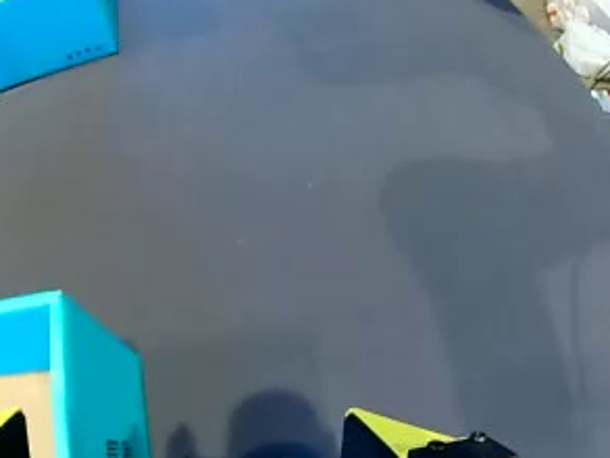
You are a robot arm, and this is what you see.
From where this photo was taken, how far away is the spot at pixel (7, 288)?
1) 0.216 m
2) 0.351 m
2)
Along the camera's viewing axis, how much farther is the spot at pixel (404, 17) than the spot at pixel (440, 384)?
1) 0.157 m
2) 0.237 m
2)
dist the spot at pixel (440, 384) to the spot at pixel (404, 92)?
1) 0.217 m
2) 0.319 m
2)
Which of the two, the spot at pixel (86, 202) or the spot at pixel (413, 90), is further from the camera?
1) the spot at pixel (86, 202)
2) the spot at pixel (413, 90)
2)
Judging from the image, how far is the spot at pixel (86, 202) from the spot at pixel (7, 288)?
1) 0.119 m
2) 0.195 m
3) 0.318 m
1)
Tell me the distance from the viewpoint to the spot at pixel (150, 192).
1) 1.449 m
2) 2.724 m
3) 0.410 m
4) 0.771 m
3)
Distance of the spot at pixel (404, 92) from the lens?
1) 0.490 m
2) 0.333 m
1)
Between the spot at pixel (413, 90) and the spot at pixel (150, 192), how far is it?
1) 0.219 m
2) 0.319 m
2)
